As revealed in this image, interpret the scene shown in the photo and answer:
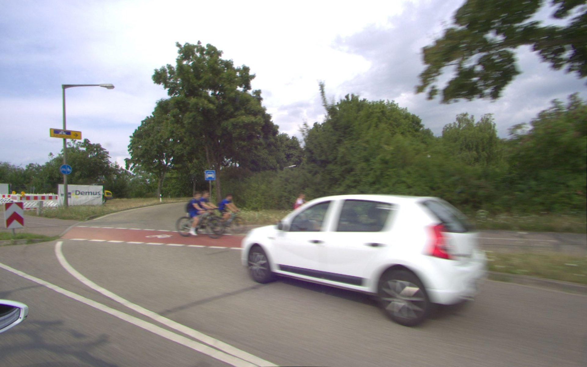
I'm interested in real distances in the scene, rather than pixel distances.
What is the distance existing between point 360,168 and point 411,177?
2317 mm

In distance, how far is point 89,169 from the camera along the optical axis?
50715 mm

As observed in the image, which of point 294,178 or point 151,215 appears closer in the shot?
point 294,178

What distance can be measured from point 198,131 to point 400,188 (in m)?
14.1

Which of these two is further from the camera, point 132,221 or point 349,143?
point 132,221

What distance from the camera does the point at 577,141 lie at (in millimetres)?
11102

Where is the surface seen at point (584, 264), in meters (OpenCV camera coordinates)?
(5.64, 1.40, 5.83)

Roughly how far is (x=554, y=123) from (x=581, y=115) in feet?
2.69

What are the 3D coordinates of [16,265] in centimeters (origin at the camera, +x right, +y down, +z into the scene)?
(-577, 153, 624)

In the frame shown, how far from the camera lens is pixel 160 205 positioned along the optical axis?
33.7 metres

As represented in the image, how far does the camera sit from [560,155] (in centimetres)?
1143

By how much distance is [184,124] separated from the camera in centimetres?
2233

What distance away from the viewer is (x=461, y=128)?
124 ft

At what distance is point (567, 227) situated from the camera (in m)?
9.78

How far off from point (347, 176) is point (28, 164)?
7238 cm

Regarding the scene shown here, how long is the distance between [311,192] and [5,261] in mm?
14052

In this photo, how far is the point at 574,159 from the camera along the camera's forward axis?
11.8 meters

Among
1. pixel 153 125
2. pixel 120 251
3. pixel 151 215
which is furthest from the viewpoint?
pixel 153 125

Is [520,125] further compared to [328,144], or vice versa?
[328,144]

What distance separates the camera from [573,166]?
13.1 metres

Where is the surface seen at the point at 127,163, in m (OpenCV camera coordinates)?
(-24.96, -3.69, 45.06)

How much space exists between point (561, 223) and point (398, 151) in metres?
6.60

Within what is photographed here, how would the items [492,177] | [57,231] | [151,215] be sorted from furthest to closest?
1. [151,215]
2. [492,177]
3. [57,231]
